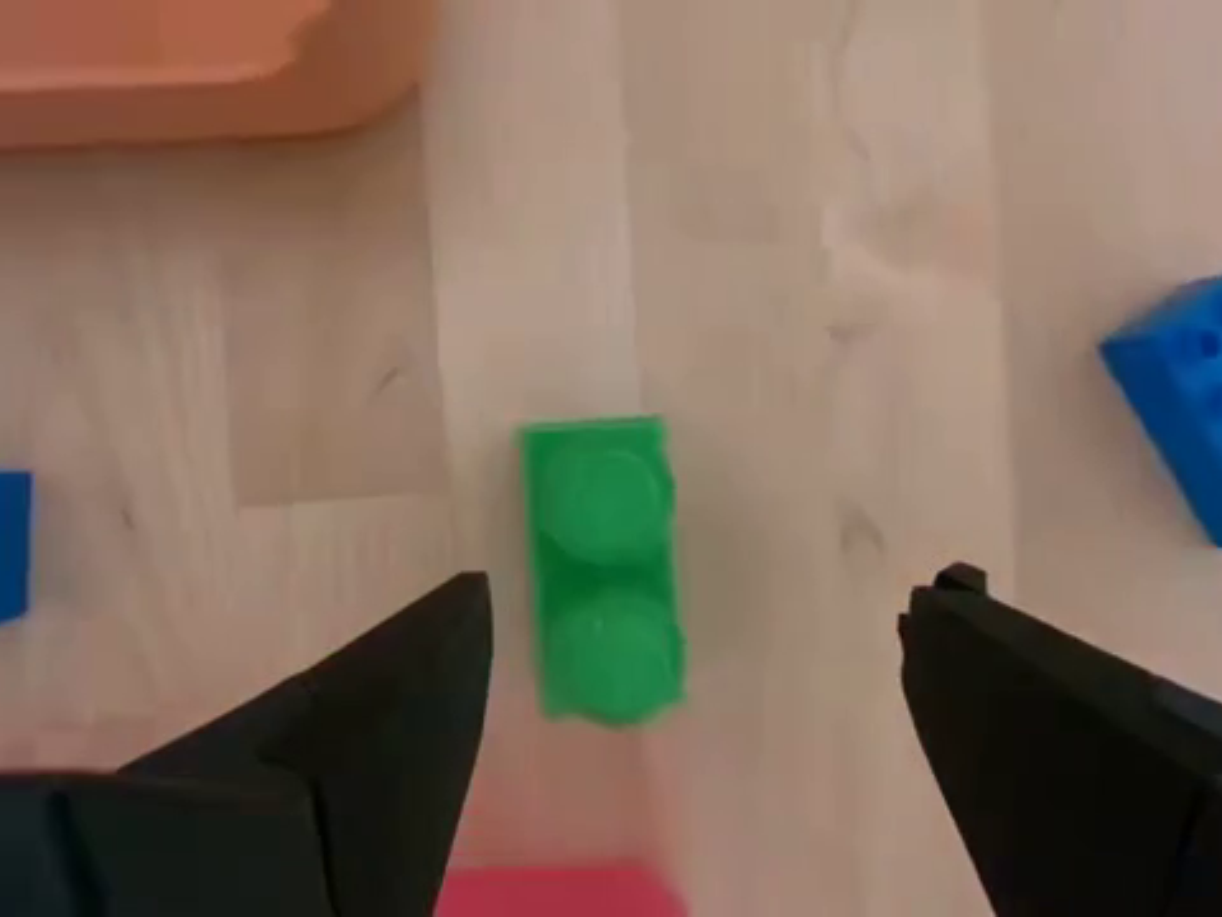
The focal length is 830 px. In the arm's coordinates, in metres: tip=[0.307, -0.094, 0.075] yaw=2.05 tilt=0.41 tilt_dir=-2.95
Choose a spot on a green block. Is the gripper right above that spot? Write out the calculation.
Green block: at (604, 566)
Where the gripper would land: (632, 566)
Gap right in the picture ≈ -0.004 m
Gap up in the picture ≈ 0.000 m
Picture right, in the arm's axes = (cos(yaw), sin(yaw)) = (cos(2.05), sin(2.05)) = (-0.461, 0.887)
Picture up, in the arm's axes = (-sin(yaw), cos(yaw)) = (-0.887, -0.461)
Move = gap right × picture right + gap up × picture up = -0.004 × (-0.461, 0.887) + 0.000 × (-0.887, -0.461) = (0.002, -0.004) m
New position = tip + move = (0.307, -0.094) + (0.002, -0.004) = (0.309, -0.098) m
Distance to move = √(0.002² + (-0.004)²) = 0.004 m
Lined up (within 0.02 m)? 0.004 < 0.02, so yes
